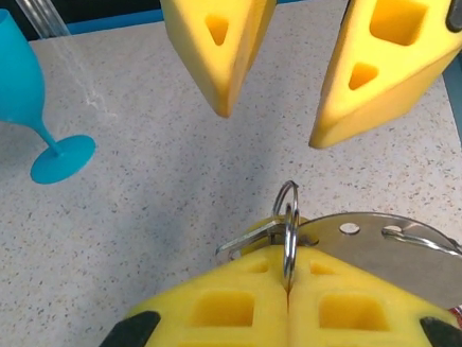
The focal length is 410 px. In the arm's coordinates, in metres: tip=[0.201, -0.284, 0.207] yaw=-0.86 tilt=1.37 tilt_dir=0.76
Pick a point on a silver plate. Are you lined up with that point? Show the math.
Silver plate: at (453, 284)
Going straight down, the gripper lands at: (289, 272)
Gap right in the picture: about 0.039 m
Gap up in the picture: about 0.006 m, ignoring height (the point only appears below the landing spot because of the viewpoint)
Picture right, in the arm's axes = (cos(yaw), sin(yaw)) = (cos(-0.86), sin(-0.86)) = (0.652, -0.758)
Picture up, in the arm's axes = (-sin(yaw), cos(yaw)) = (0.758, 0.652)
Move = gap right * picture right + gap up * picture up = 0.039 * (0.652, -0.758) + 0.006 * (0.758, 0.652) = (0.030, -0.026) m
Goal = tip + move = (0.201, -0.284) + (0.030, -0.026) = (0.231, -0.310) m
Length of the move = sqrt(0.030^2 + (-0.026)^2) = 0.040 m
Lined up (within 0.02 m)? 0.040 >= 0.02, so no
